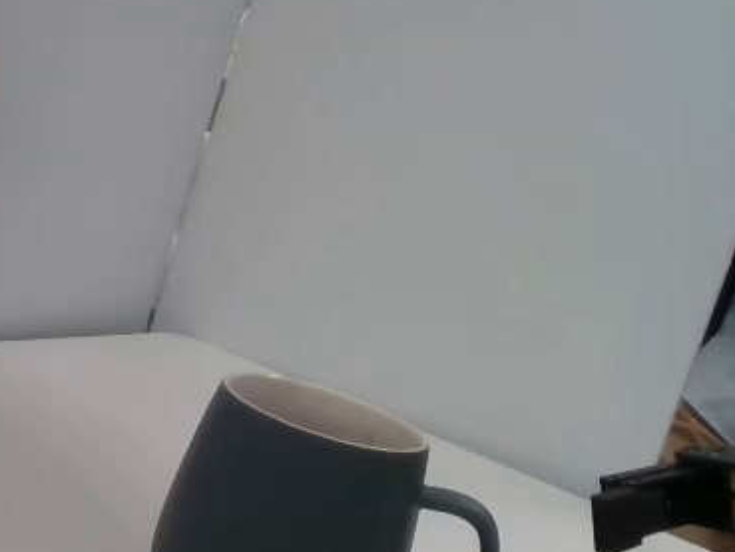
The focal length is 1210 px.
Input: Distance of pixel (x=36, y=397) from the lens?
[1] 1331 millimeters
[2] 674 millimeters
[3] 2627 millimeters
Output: 2
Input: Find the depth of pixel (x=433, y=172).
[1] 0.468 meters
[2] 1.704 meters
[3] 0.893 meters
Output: 3
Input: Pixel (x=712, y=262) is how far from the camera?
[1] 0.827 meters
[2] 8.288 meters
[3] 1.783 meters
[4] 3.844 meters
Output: 1
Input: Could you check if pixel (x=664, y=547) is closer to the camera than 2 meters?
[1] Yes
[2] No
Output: 1
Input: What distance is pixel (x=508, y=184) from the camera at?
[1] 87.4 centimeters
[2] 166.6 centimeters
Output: 1
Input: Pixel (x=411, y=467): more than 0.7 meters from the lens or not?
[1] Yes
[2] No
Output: 2
